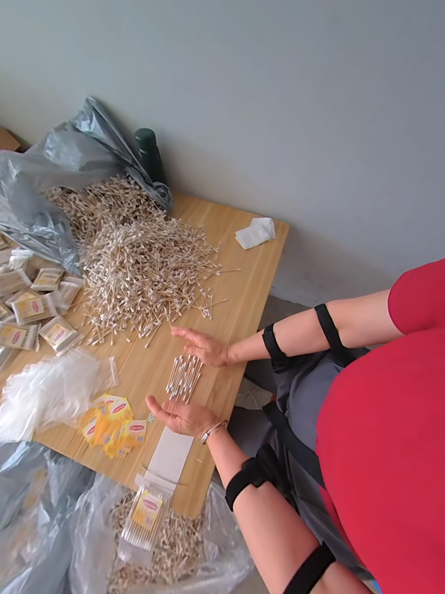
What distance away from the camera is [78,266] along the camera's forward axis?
519 mm

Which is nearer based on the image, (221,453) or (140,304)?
(221,453)

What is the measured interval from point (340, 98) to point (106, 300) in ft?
1.83

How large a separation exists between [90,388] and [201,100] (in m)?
0.67

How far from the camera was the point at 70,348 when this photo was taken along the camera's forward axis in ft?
1.54

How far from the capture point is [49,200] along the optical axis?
54.1 centimetres

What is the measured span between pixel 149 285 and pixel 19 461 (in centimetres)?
66.5

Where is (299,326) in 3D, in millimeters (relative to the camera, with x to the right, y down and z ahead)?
(134, 52, 365)

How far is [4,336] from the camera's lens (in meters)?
0.45

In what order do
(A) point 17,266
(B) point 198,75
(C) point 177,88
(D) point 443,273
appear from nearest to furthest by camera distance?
(D) point 443,273, (B) point 198,75, (C) point 177,88, (A) point 17,266

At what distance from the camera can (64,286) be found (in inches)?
20.75

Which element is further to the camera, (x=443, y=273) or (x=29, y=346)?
(x=29, y=346)

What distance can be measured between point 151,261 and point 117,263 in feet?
0.27

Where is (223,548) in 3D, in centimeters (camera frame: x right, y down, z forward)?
(0.2, 70.3, 58.5)

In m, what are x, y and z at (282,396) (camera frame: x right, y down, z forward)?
(0.132, 0.219, 0.458)

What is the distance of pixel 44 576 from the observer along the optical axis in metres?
0.51

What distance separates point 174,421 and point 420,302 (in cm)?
38.9

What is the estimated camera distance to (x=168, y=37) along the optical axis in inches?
15.57

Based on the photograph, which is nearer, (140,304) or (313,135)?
(313,135)

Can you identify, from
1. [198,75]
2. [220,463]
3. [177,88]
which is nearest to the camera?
[220,463]

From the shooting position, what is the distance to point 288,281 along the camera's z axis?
87.9cm

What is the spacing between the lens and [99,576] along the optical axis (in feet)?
1.69

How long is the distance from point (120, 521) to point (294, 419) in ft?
2.19
